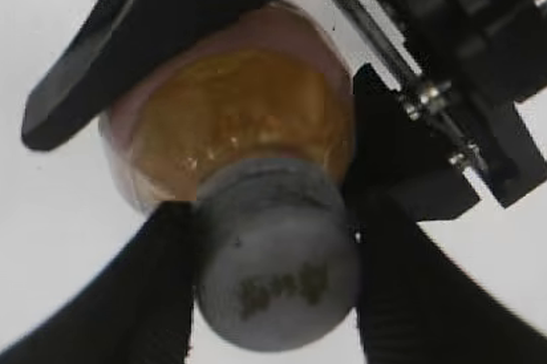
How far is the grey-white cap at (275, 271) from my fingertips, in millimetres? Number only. 18
